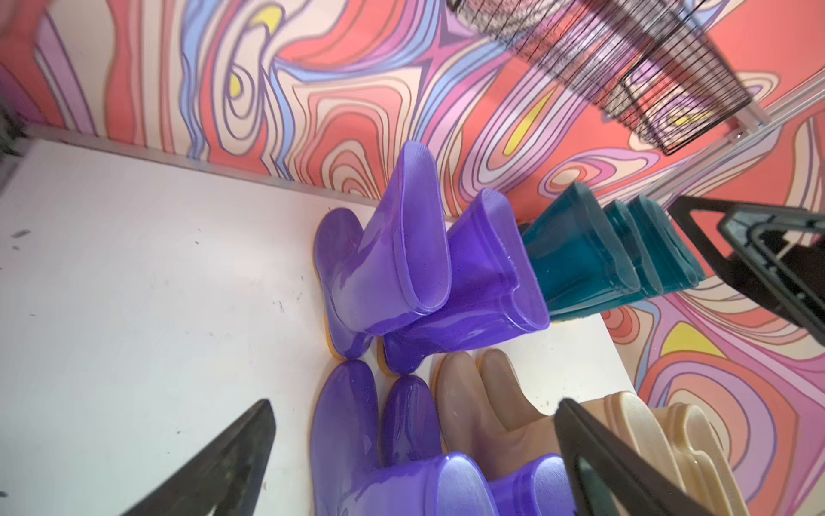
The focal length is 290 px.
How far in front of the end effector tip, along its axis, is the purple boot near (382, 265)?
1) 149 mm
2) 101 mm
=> 1
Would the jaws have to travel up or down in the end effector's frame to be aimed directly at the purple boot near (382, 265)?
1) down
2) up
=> 1
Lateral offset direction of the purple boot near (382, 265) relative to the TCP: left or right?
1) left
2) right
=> 1
